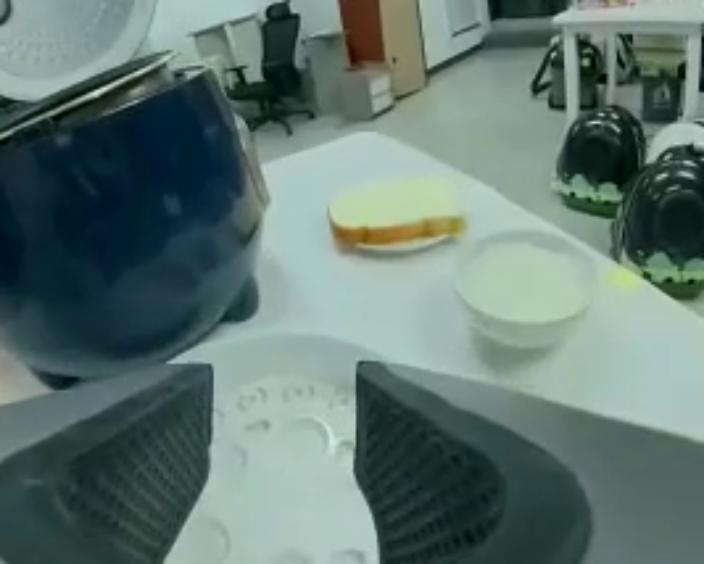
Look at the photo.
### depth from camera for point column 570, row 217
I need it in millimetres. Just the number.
1597

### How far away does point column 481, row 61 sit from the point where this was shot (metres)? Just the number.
3.774

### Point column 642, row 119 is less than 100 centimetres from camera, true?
no

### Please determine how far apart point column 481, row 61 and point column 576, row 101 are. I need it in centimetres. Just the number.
274.0

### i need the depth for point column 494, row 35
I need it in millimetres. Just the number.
4246

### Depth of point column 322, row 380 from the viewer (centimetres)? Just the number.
28.3

